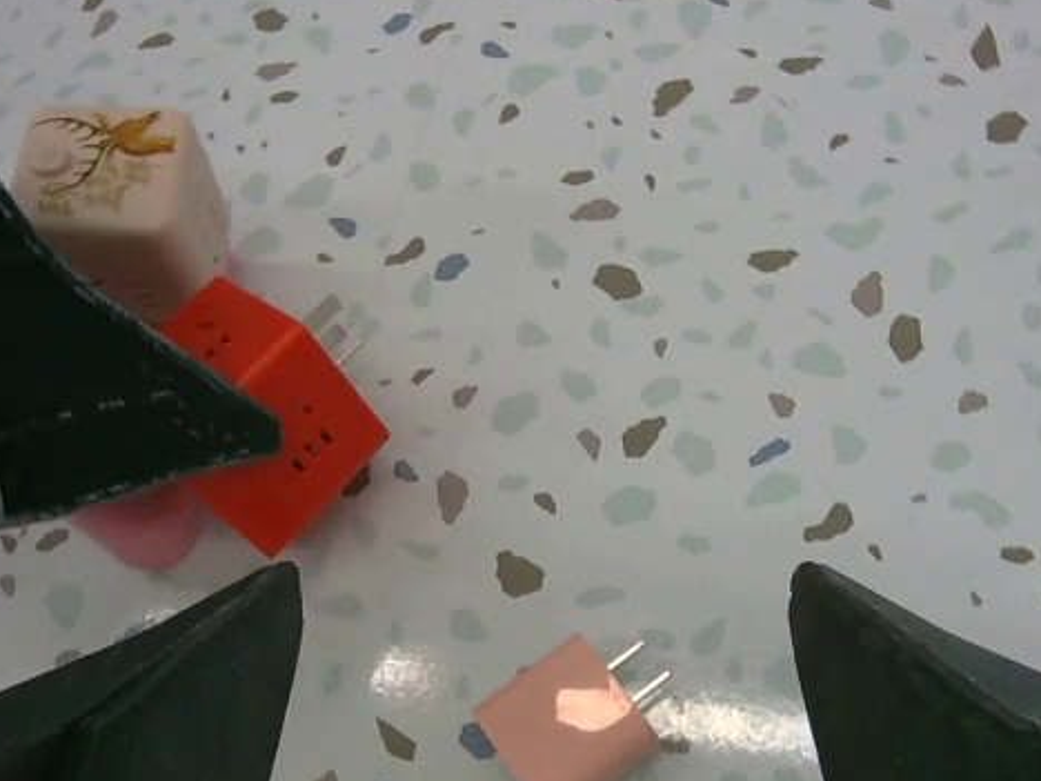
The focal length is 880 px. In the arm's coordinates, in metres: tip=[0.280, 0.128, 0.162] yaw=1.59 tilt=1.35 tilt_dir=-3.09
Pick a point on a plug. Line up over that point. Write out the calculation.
Plug: at (570, 733)
Going straight down, the gripper lands at: (610, 727)
Error right in the image ≈ -0.011 m
Error up in the image ≈ -0.001 m
Image right, in the arm's axes = (cos(yaw), sin(yaw)) = (cos(1.59), sin(1.59)) = (-0.019, 1.000)
Image up, in the arm's axes = (-sin(yaw), cos(yaw)) = (-1.000, -0.019)
Move = error right × image right + error up × image up = -0.011 × (-0.019, 1.000) + (-0.001) × (-1.000, -0.019) = (0.001, -0.011) m
Target = tip + move = (0.280, 0.128) + (0.001, -0.011) = (0.281, 0.117) m
Length of the move = √(0.001² + (-0.011)²) = 0.011 m
Lined up before moving (within 0.02 m)? 0.011 < 0.02, so yes
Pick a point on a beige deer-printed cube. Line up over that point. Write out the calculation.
Beige deer-printed cube: at (116, 188)
Going straight down, the gripper lands at: (610, 727)
Error right in the image ≈ -0.153 m
Error up in the image ≈ 0.168 m
Image right, in the arm's axes = (cos(yaw), sin(yaw)) = (cos(1.59), sin(1.59)) = (-0.019, 1.000)
Image up, in the arm's axes = (-sin(yaw), cos(yaw)) = (-1.000, -0.019)
Move = error right × image right + error up × image up = -0.153 × (-0.019, 1.000) + 0.168 × (-1.000, -0.019) = (-0.165, -0.156) m
Target = tip + move = (0.280, 0.128) + (-0.165, -0.156) = (0.115, -0.028) m
Length of the move = √((-0.165)² + (-0.156)²) = 0.227 m
Lined up before moving (within 0.02 m)? 0.227 ≥ 0.02, so no
